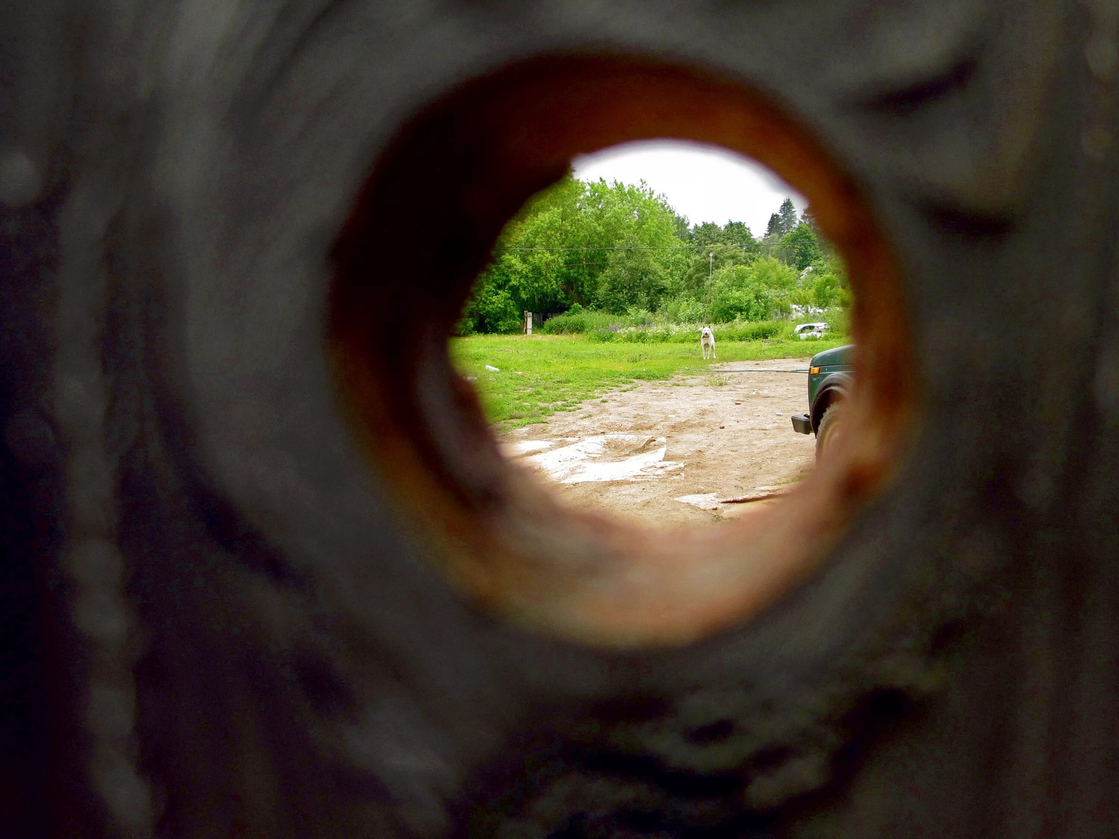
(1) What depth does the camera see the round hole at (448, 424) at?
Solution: ~0.062 m
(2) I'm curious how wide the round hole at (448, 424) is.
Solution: ~0.040 m
